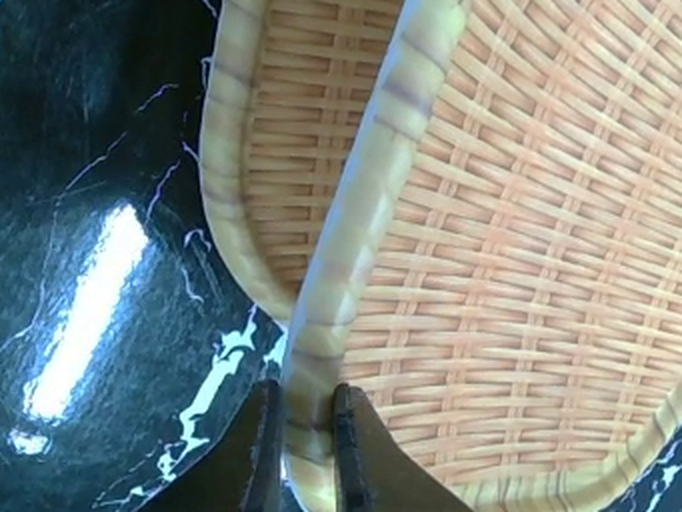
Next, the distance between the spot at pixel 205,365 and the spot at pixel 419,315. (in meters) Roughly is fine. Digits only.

0.09

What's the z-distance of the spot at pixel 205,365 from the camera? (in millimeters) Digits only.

240

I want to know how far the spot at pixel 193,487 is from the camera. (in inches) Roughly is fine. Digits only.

4

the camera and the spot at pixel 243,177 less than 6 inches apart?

no

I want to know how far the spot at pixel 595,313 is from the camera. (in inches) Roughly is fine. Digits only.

9

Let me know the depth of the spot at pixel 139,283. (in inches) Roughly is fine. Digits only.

9

